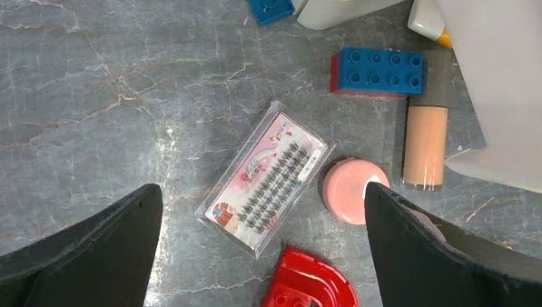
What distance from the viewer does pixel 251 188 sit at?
332 millimetres

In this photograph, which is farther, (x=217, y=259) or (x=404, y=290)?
(x=217, y=259)

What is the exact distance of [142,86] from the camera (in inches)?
12.57

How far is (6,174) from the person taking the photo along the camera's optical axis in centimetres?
30.9

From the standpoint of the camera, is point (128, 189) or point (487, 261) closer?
point (487, 261)

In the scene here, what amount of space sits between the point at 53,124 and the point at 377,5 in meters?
0.281

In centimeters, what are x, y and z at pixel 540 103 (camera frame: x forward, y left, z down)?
(14.7, -10.1, -1.9)

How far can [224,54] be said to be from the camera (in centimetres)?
32.6

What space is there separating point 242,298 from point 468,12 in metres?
0.272

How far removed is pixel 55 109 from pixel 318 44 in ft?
0.732

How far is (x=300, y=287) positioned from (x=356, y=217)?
0.073 meters

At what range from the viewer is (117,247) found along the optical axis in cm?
10.2

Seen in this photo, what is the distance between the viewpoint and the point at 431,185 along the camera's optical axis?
32.7cm

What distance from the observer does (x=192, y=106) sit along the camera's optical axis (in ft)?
1.065

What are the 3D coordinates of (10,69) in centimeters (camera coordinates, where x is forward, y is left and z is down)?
(30.6, 20.8, -6.7)

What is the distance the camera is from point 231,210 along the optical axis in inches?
13.01

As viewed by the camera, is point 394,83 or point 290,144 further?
point 290,144
